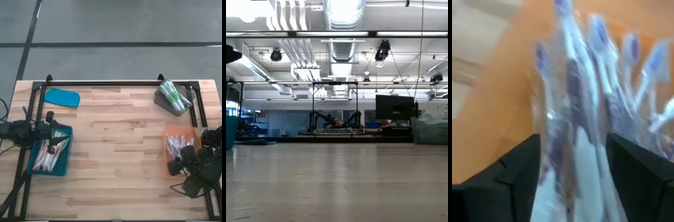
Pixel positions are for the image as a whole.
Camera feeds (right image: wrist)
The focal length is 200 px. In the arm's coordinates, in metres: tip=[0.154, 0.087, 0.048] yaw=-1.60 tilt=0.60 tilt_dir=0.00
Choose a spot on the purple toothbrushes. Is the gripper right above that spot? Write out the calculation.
Purple toothbrushes: at (575, 80)
Going straight down, the gripper lands at: (576, 145)
Offset right in the image ≈ 0.000 m
Offset up in the image ≈ 0.041 m
Image right, in the arm's axes = (cos(yaw), sin(yaw)) = (cos(-1.60), sin(-1.60)) = (-0.029, -1.000)
Image up, in the arm's axes = (-sin(yaw), cos(yaw)) = (1.000, -0.029)
Move = offset right × image right + offset up × image up = 0.000 × (-0.029, -1.000) + 0.041 × (1.000, -0.029) = (0.041, -0.001) m
Target = tip + move = (0.154, 0.087) + (0.041, -0.001) = (0.195, 0.086) m
Length of the move = √(0.041² + (-0.001)²) = 0.041 m
Lined up (within 0.02 m)? 0.041 ≥ 0.02, so no
